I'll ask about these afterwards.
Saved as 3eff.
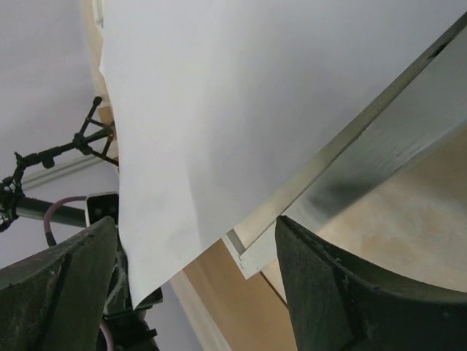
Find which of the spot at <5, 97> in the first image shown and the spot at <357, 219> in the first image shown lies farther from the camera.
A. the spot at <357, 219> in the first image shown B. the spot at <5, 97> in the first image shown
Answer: B. the spot at <5, 97> in the first image shown
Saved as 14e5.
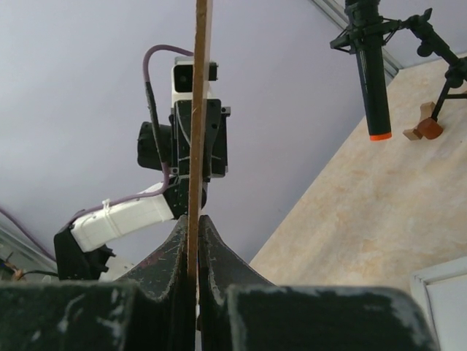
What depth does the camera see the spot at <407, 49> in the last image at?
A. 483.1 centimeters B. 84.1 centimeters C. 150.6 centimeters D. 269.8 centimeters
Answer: B. 84.1 centimeters
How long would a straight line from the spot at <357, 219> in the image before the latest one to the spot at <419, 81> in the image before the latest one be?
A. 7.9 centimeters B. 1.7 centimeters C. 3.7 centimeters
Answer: A. 7.9 centimeters
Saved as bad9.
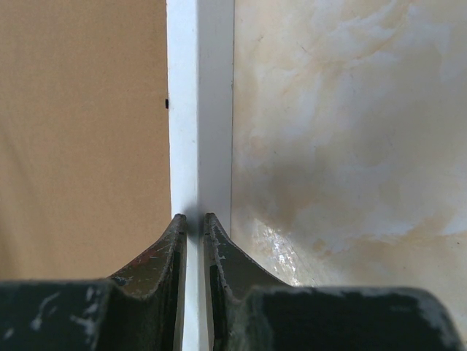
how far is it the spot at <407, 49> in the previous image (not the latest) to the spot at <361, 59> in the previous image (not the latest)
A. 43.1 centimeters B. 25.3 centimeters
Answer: A. 43.1 centimeters
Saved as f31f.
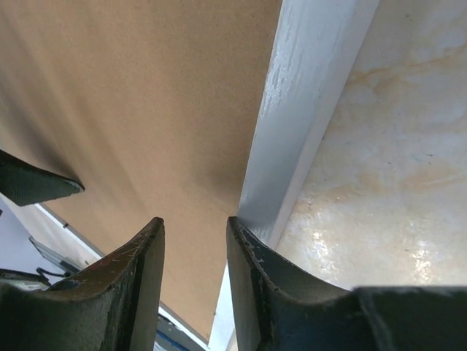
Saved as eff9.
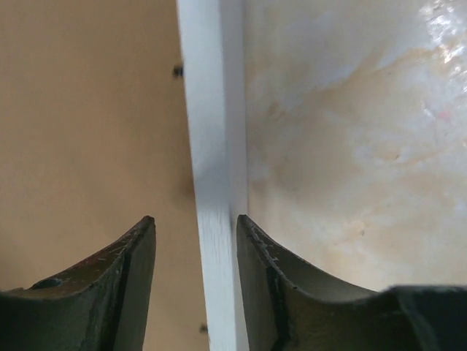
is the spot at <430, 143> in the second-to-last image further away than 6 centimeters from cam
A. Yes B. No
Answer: A. Yes
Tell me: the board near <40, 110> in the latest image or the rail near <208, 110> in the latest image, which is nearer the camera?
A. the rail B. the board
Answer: A. the rail
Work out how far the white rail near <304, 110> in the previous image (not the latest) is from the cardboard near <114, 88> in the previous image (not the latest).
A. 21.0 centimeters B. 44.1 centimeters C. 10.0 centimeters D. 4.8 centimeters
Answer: C. 10.0 centimeters
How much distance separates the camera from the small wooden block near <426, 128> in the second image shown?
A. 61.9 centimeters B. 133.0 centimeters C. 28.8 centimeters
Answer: A. 61.9 centimeters
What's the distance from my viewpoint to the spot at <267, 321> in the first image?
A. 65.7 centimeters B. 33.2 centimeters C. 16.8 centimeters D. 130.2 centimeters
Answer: B. 33.2 centimeters
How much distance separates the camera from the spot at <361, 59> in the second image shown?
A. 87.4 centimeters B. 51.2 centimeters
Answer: B. 51.2 centimeters
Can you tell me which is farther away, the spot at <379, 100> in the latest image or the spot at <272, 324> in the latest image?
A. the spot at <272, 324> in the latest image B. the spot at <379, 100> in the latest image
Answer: B. the spot at <379, 100> in the latest image
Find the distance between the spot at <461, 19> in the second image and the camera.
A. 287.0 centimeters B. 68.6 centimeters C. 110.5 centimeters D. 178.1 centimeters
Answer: B. 68.6 centimeters
